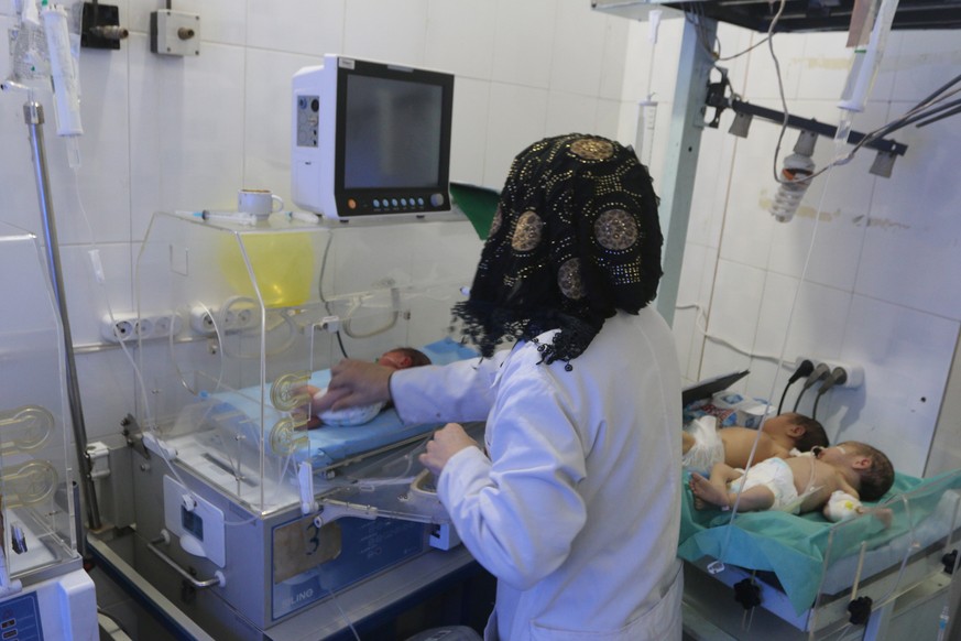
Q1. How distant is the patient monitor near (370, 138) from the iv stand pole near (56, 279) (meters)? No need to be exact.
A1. 0.6 meters

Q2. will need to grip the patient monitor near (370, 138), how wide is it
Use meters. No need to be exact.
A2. 0.3 meters

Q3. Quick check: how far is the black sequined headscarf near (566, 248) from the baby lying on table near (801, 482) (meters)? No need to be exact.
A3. 1.0 meters

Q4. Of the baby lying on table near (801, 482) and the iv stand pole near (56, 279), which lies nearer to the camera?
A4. The iv stand pole

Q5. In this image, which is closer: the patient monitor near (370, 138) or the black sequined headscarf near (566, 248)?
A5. The black sequined headscarf

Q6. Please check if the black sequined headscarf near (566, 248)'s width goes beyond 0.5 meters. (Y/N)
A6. N

